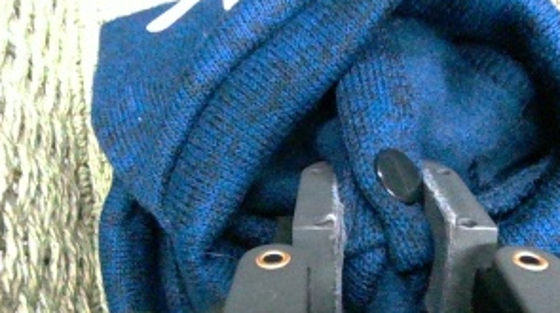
spatial distance the small dark button at pixel (x=397, y=171) to the blue knit garment at pixel (x=393, y=46):
1 in
depth of the small dark button at pixel (x=397, y=171):
3 in
